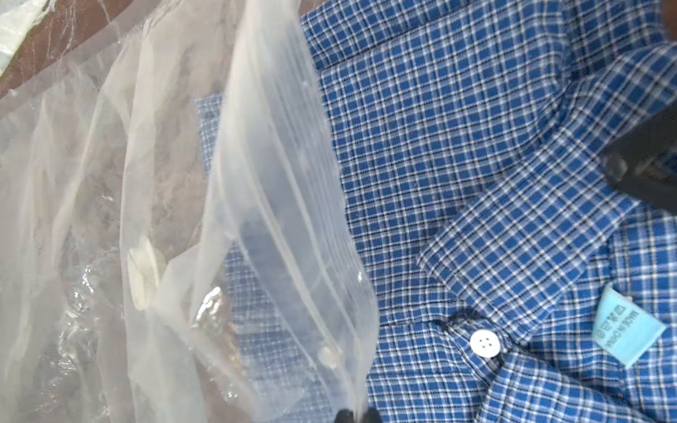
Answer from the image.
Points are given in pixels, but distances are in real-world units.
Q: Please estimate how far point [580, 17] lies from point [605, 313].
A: 111 mm
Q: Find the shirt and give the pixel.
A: [479, 101]
